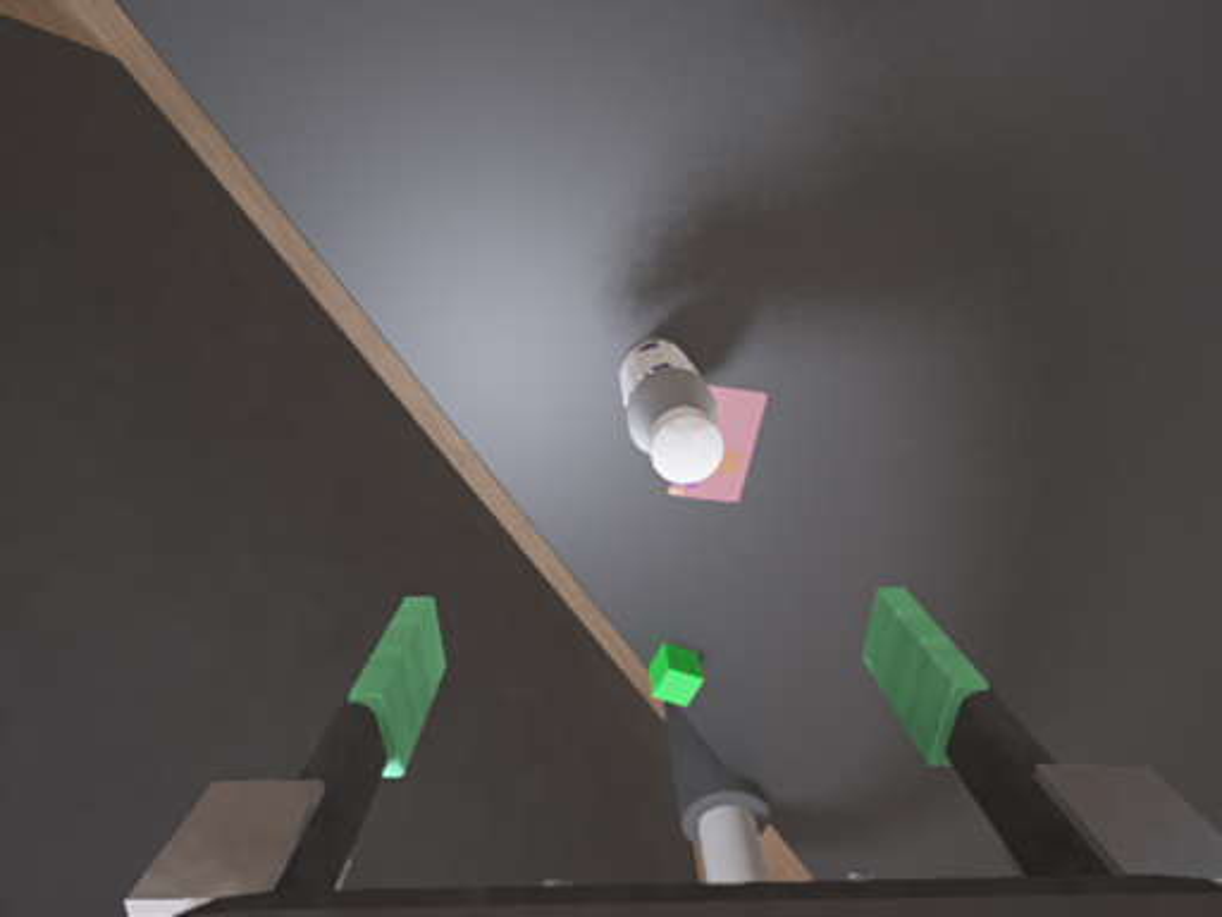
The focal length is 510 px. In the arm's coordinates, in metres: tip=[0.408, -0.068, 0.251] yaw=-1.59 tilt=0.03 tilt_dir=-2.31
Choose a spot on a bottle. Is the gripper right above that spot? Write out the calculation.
Bottle: pixel (664, 395)
Spot straight below the gripper: (617, 382)
Offset right in the picture ≈ 0.018 m
Offset up in the picture ≈ 0.023 m, ignoring height (the point only appears below the landing spot because of the viewpoint)
Picture right, in the arm's axes = (cos(yaw), sin(yaw)) = (cos(-1.59), sin(-1.59)) = (-0.019, -1.000)
Picture up, in the arm's axes = (-sin(yaw), cos(yaw)) = (1.000, -0.019)
Move = offset right × picture right + offset up × picture up = 0.018 × (-0.019, -1.000) + 0.023 × (1.000, -0.019) = (0.023, -0.018) m
Goal = tip + move = (0.408, -0.068) + (0.023, -0.018) = (0.431, -0.086) m
Distance to move = √(0.023² + (-0.018)²) = 0.029 m
Lined up (within 0.02 m)? 0.029 ≥ 0.02, so no
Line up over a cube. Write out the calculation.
Cube: pixel (674, 674)
Spot straight below the gripper: (617, 382)
Offset right in the picture ≈ 0.044 m
Offset up in the picture ≈ -0.236 m
Picture right, in the arm's axes = (cos(yaw), sin(yaw)) = (cos(-1.59), sin(-1.59)) = (-0.019, -1.000)
Picture up, in the arm's axes = (-sin(yaw), cos(yaw)) = (1.000, -0.019)
Move = offset right × picture right + offset up × picture up = 0.044 × (-0.019, -1.000) + (-0.236) × (1.000, -0.019) = (-0.237, -0.040) m
Goal = tip + move = (0.408, -0.068) + (-0.237, -0.040) = (0.171, -0.108) m
Distance to move = √((-0.237)² + (-0.040)²) = 0.240 m
Lined up already (within 0.02 m)? 0.240 ≥ 0.02, so no
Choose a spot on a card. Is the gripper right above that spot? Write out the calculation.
Card: pixel (738, 445)
Spot straight below the gripper: (617, 382)
Offset right in the picture ≈ 0.087 m
Offset up in the picture ≈ -0.048 m
Picture right, in the arm's axes = (cos(yaw), sin(yaw)) = (cos(-1.59), sin(-1.59)) = (-0.019, -1.000)
Picture up, in the arm's axes = (-sin(yaw), cos(yaw)) = (1.000, -0.019)
Move = offset right × picture right + offset up × picture up = 0.087 × (-0.019, -1.000) + (-0.048) × (1.000, -0.019) = (-0.050, -0.086) m
Goal = tip + move = (0.408, -0.068) + (-0.050, -0.086) = (0.358, -0.154) m
Distance to move = √((-0.050)² + (-0.086)²) = 0.099 m
Lined up (within 0.02 m)? 0.099 ≥ 0.02, so no
